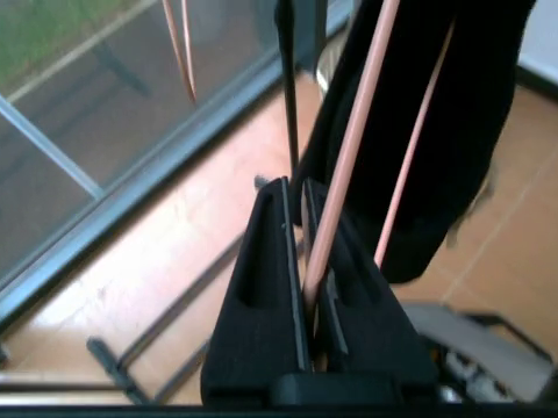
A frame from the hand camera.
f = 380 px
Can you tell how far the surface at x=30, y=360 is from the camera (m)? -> 1.13 m.
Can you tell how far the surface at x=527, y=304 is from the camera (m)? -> 1.14 m.
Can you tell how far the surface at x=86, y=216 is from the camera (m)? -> 1.28 m.
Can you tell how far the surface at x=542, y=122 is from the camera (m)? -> 1.41 m.
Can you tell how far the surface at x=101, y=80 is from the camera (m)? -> 1.03 m.
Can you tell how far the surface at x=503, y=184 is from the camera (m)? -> 1.31 m.
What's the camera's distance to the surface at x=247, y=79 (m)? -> 1.52 m.
